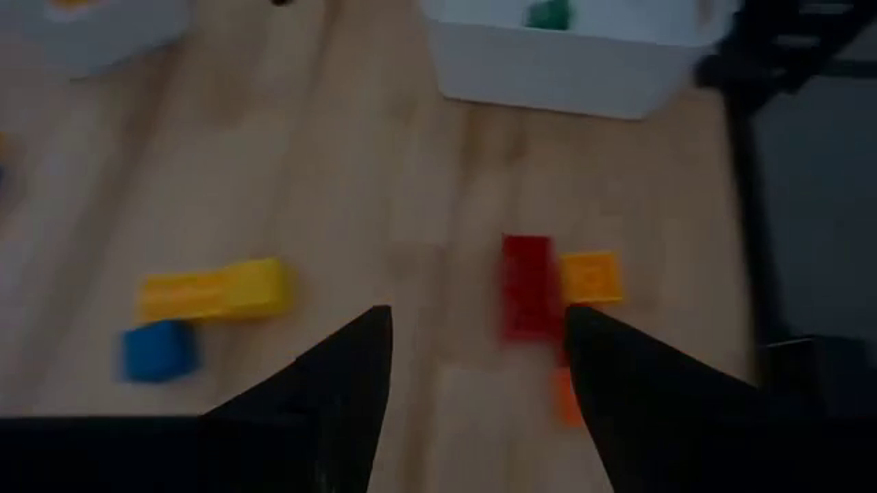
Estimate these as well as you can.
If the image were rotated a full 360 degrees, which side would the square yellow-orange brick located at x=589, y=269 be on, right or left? right
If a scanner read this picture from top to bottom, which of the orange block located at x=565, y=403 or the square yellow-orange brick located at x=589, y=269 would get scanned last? the orange block
